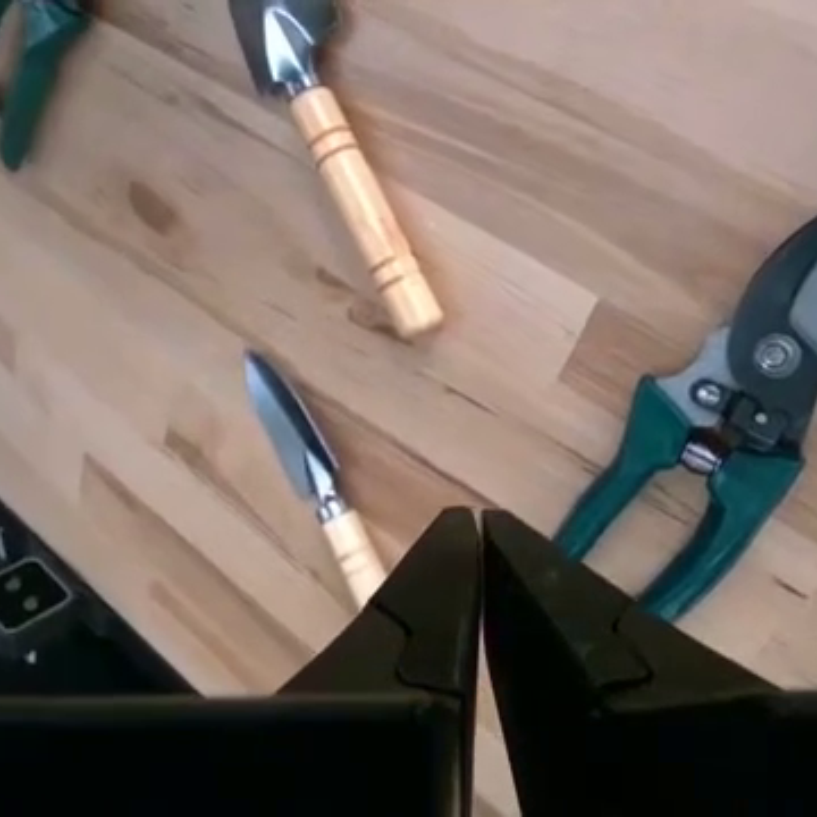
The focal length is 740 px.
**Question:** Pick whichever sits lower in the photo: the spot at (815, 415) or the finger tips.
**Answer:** The finger tips.

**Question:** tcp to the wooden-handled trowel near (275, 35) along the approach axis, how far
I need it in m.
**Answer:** 0.192 m.

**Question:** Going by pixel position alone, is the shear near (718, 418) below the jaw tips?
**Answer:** No.

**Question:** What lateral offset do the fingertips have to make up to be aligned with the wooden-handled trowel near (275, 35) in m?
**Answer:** Left 0.061 m.

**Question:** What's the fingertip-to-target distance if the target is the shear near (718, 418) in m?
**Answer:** 0.134 m.

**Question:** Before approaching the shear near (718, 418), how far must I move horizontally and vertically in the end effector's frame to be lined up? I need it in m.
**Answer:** Right 0.078 m / down 0.022 m.

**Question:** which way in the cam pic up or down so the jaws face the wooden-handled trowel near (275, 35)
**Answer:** Up.

